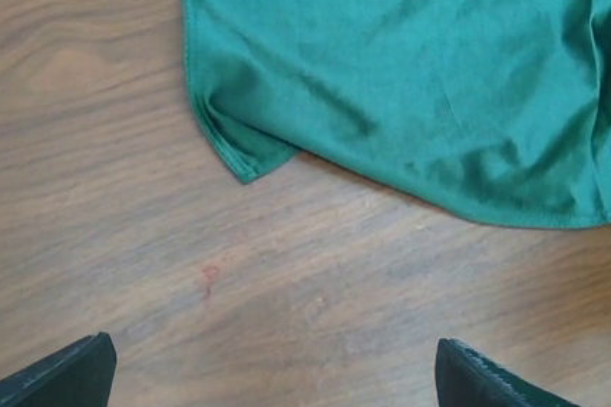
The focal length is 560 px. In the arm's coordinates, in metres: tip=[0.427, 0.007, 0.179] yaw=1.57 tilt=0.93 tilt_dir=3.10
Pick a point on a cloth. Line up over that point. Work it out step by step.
Cloth: at (525, 68)
Where the gripper would land: (266, 327)
Gap right in the image ≈ 0.151 m
Gap up in the image ≈ 0.153 m
Image right, in the arm's axes = (cos(yaw), sin(yaw)) = (cos(1.57), sin(1.57)) = (0.001, 1.000)
Image up, in the arm's axes = (-sin(yaw), cos(yaw)) = (-1.000, 0.001)
Move = gap right · image right + gap up · image up = 0.151 · (0.001, 1.000) + 0.153 · (-1.000, 0.001) = (-0.153, 0.151) m
New position = tip + move = (0.427, 0.007) + (-0.153, 0.151) = (0.274, 0.158) m
Length of the move = √((-0.153)² + 0.151²) = 0.215 m
Lined up before the move (within 0.02 m)? 0.215 ≥ 0.02, so no
